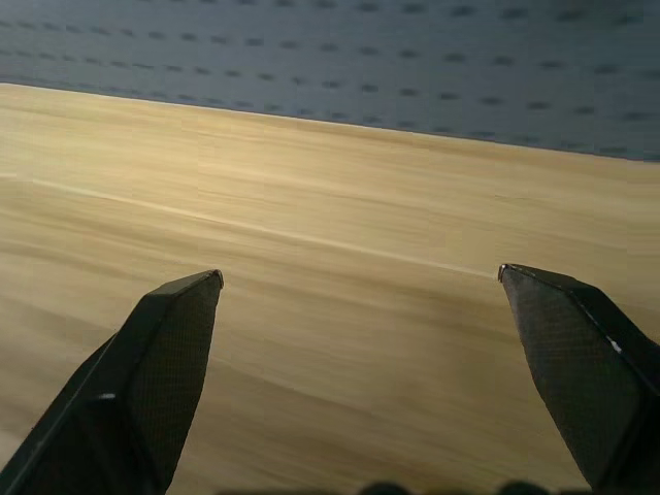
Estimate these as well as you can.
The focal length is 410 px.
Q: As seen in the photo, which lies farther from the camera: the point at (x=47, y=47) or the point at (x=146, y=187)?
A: point at (x=47, y=47)
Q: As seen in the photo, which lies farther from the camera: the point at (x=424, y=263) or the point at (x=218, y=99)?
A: point at (x=218, y=99)
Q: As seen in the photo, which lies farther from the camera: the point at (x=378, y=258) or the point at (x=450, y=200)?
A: point at (x=450, y=200)
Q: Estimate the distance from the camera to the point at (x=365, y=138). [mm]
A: 262
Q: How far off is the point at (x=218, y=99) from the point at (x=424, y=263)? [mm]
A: 198
